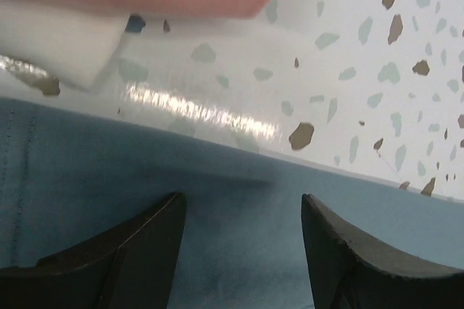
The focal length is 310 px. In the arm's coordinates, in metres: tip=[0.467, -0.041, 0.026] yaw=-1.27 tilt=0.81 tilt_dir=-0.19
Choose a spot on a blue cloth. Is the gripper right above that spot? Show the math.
Blue cloth: at (78, 173)
Spot straight below the gripper: (228, 191)
Gap right in the image ≈ -0.068 m
Gap up in the image ≈ 0.017 m
Image right, in the arm's axes = (cos(yaw), sin(yaw)) = (cos(-1.27), sin(-1.27)) = (0.296, -0.955)
Image up, in the arm's axes = (-sin(yaw), cos(yaw)) = (0.955, 0.296)
Move = gap right × image right + gap up × image up = -0.068 × (0.296, -0.955) + 0.017 × (0.955, 0.296) = (-0.004, 0.070) m
Target = tip + move = (0.467, -0.041) + (-0.004, 0.070) = (0.463, 0.029) m
Length of the move = √((-0.004)² + 0.070²) = 0.070 m
Lined up (within 0.02 m)? 0.070 ≥ 0.02, so no
